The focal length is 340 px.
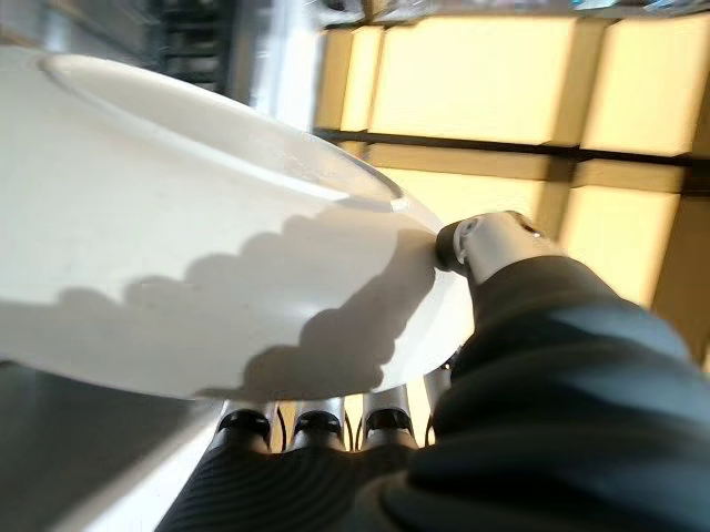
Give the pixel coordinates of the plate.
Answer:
(188, 276)

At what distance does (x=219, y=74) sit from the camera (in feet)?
0.894

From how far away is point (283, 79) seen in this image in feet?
1.037

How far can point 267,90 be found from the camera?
30.4cm
